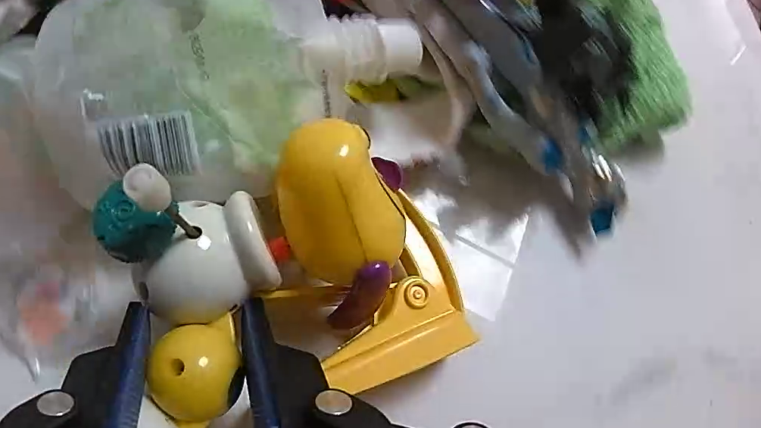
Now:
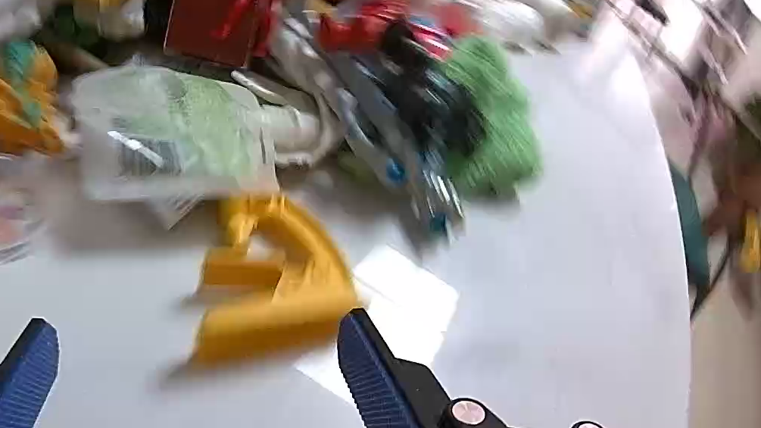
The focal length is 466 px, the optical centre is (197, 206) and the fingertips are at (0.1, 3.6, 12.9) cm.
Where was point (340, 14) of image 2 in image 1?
out of view
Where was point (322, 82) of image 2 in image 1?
[436, 32]
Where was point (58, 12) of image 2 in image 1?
out of view
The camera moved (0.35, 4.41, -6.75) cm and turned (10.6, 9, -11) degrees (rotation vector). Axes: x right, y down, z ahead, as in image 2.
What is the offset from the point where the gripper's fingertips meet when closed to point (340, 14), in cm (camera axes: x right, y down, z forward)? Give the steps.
Match in image 1: out of view, so can't triangulate
Depth ~ 21.8 cm
Right of the camera ~ 7.4 cm
Down from the camera ~ -9.9 cm
From the fingertips = (right, down, depth) - fingertips = (7.4, -9.9, 21.8) - (0.1, 3.6, 12.9) = (7.3, -13.5, 8.9) cm
Is that point where the fingertips would close? no
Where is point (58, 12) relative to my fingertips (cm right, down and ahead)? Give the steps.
Match in image 1: out of view, so can't triangulate
Depth ~ 23.0 cm
Right of the camera ~ -7.6 cm
Down from the camera ~ -10.5 cm
From the fingertips = (right, down, depth) - fingertips = (-7.6, -10.5, 23.0) - (0.1, 3.6, 12.9) = (-7.7, -14.1, 10.1) cm
Is that point where the fingertips would close? no
